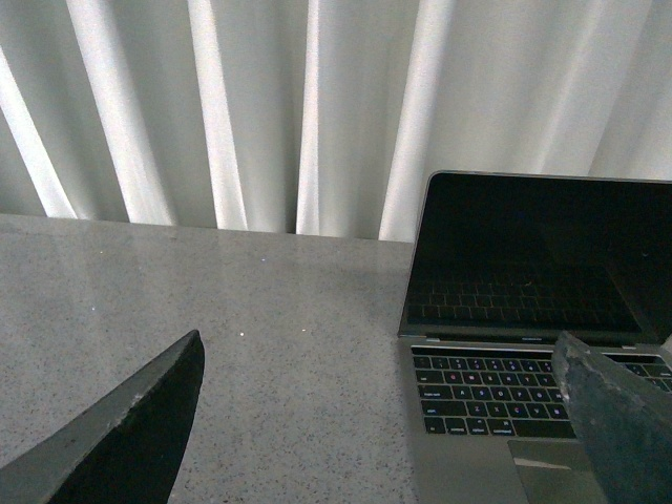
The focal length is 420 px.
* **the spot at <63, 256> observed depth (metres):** 0.588
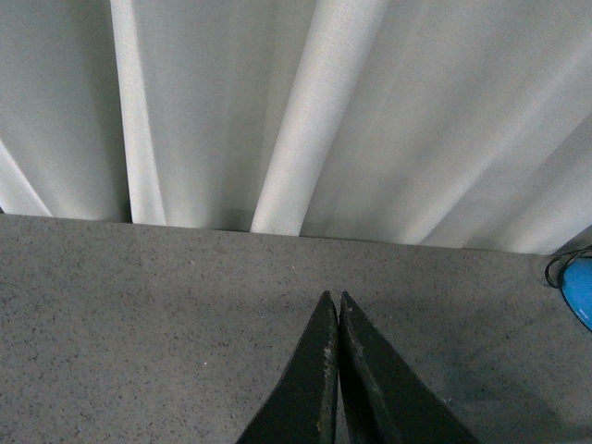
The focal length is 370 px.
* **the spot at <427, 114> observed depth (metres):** 0.362
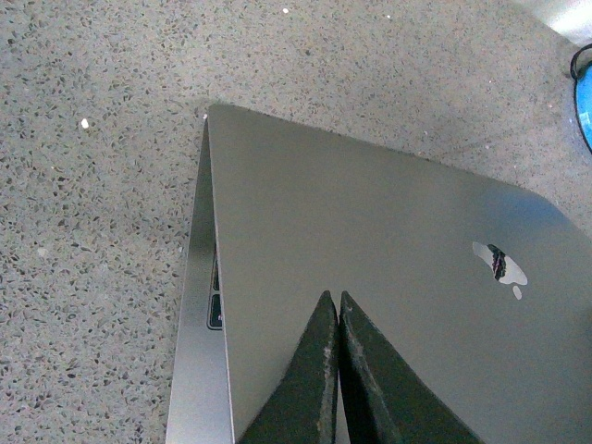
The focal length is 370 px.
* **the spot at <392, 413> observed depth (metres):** 0.060
